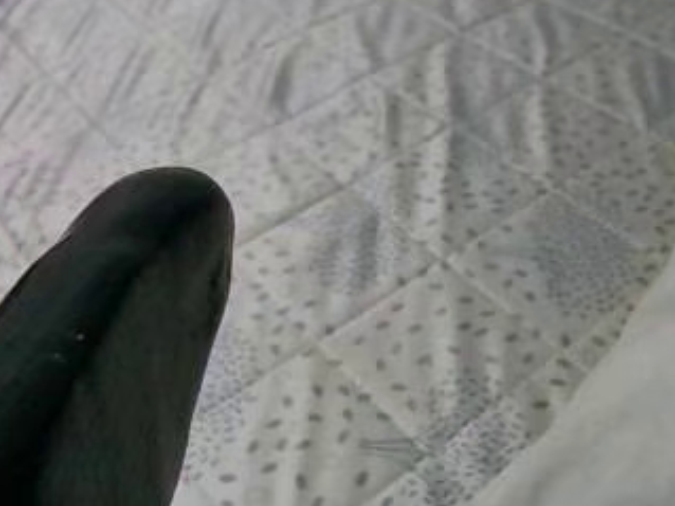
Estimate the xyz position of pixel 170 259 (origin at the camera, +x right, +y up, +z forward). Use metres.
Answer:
(-0.016, 0.000, 0.087)

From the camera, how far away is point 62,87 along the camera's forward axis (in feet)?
2.386

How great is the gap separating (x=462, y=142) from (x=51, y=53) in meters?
0.378

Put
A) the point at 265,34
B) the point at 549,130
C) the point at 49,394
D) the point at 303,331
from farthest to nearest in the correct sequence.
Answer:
the point at 265,34
the point at 549,130
the point at 303,331
the point at 49,394

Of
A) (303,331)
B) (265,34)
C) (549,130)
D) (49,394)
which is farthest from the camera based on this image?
(265,34)

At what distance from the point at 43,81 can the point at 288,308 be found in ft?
1.132

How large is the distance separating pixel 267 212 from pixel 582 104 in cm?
24.8

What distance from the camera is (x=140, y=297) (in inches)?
3.10

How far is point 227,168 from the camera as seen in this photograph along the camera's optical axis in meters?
0.629

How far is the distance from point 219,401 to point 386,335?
9.9cm

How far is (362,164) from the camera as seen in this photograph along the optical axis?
2.011 feet

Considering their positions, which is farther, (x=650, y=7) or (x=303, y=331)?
(x=650, y=7)

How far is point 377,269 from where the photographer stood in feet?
1.781

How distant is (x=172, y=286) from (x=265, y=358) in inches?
16.74

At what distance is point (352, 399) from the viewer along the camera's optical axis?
18.95 inches

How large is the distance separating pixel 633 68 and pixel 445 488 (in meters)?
0.382

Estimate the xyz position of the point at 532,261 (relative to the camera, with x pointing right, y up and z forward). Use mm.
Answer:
(122, -6, 528)

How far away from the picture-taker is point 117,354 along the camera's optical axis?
0.244 ft

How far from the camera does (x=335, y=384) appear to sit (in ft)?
1.606

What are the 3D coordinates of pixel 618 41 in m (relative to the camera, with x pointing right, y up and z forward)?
(0.232, 0.174, 0.676)

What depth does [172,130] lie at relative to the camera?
670mm

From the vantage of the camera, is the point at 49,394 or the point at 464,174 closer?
the point at 49,394

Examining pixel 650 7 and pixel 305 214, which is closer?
pixel 305 214
